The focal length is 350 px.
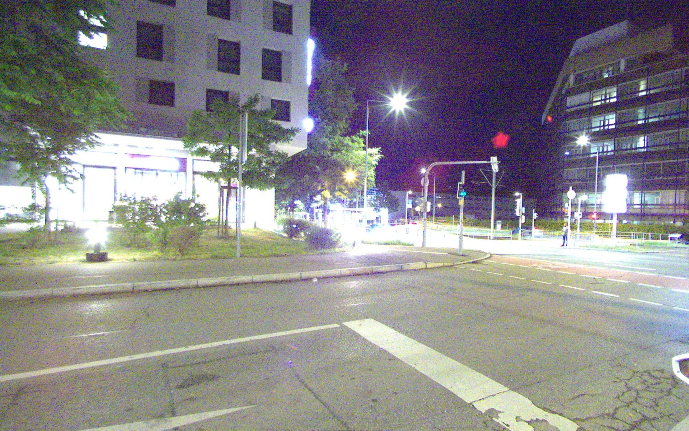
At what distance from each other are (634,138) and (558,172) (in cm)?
1102

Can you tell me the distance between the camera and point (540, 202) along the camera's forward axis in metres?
80.0

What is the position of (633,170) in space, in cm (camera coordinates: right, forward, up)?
(4089, 5045, 647)

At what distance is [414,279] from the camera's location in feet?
26.3

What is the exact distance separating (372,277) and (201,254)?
4.57m

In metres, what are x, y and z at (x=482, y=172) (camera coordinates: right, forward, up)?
(14.57, 37.94, 4.65)

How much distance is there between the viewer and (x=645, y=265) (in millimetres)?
12331

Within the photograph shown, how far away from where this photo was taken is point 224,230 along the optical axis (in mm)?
14611

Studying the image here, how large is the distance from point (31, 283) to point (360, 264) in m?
6.48

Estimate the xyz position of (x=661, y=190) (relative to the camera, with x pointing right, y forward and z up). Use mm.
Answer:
(42448, 47681, 3639)

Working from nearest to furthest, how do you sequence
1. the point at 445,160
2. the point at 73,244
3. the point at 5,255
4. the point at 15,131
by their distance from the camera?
the point at 5,255 → the point at 15,131 → the point at 73,244 → the point at 445,160

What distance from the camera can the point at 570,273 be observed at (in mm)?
9678

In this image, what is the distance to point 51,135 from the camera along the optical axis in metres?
9.09

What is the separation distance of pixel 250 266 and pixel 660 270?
39.8 ft

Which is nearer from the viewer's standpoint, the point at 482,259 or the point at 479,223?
the point at 482,259

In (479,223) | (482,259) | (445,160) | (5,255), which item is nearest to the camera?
(5,255)

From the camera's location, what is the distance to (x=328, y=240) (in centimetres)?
1252

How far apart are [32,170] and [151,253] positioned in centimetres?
327

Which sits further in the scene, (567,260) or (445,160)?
(445,160)

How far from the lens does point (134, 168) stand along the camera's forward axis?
61.4 ft

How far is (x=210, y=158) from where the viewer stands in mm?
13030

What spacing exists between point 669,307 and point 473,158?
18.8 meters
